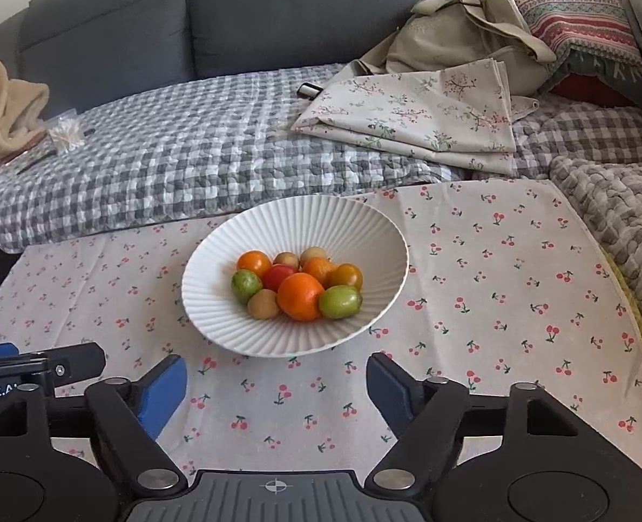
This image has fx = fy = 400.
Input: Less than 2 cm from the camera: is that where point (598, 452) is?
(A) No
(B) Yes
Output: (A)
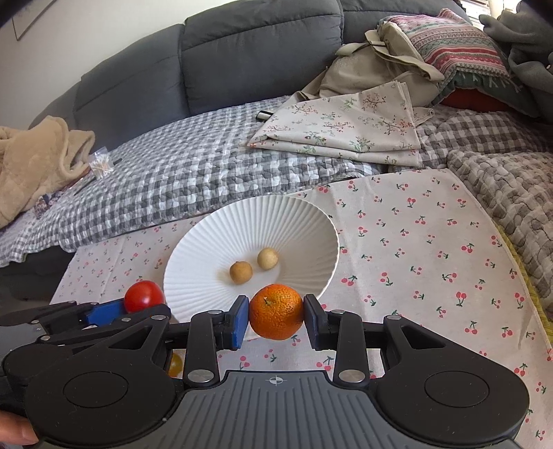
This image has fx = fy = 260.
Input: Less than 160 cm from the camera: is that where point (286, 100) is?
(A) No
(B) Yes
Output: (B)
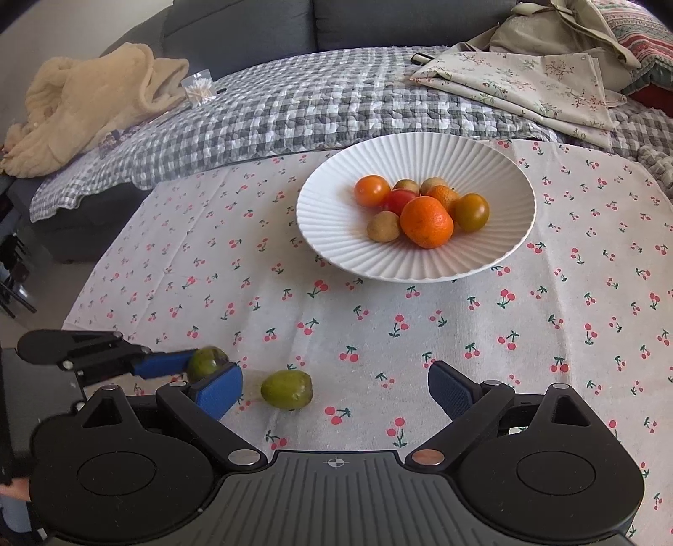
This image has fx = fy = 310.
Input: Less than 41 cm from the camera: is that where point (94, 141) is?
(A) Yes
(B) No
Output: (B)
